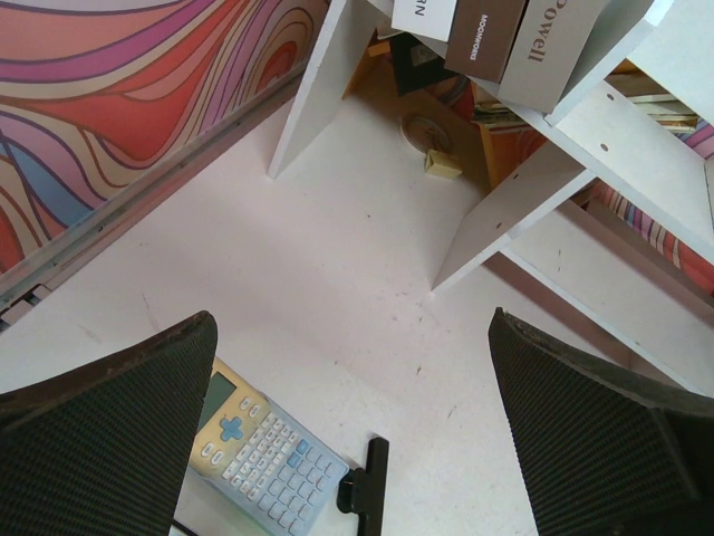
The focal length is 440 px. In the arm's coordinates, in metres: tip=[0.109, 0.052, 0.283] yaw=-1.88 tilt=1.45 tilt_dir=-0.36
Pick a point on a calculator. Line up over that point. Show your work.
Calculator: pixel (253, 452)
Where the gripper would land: (223, 447)
Offset right in the image ≈ 0.025 m
Offset up in the image ≈ -0.003 m
Image right, in the arm's axes = (cos(yaw), sin(yaw)) = (cos(-1.88), sin(-1.88)) = (-0.304, -0.953)
Image up, in the arm's axes = (-sin(yaw), cos(yaw)) = (0.953, -0.304)
Move = offset right * image right + offset up * image up = 0.025 * (-0.304, -0.953) + (-0.003) * (0.953, -0.304) = (-0.010, -0.023) m
Target = tip + move = (0.109, 0.052) + (-0.010, -0.023) = (0.099, 0.029) m
Distance to move = sqrt((-0.010)^2 + (-0.023)^2) = 0.025 m
Lined up already (within 0.02 m)? 0.025 >= 0.02, so no
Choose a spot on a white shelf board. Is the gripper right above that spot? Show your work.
White shelf board: pixel (569, 251)
Where the gripper would land: (223, 447)
Offset right in the image ≈ 0.329 m
Offset up in the image ≈ 0.210 m
Image right, in the arm's axes = (cos(yaw), sin(yaw)) = (cos(-1.88), sin(-1.88)) = (-0.304, -0.953)
Image up, in the arm's axes = (-sin(yaw), cos(yaw)) = (0.953, -0.304)
Move = offset right * image right + offset up * image up = 0.329 * (-0.304, -0.953) + 0.210 * (0.953, -0.304) = (0.100, -0.377) m
Target = tip + move = (0.109, 0.052) + (0.100, -0.377) = (0.209, -0.325) m
Distance to move = sqrt(0.100^2 + (-0.377)^2) = 0.390 m
Lined up (within 0.02 m)? 0.390 >= 0.02, so no
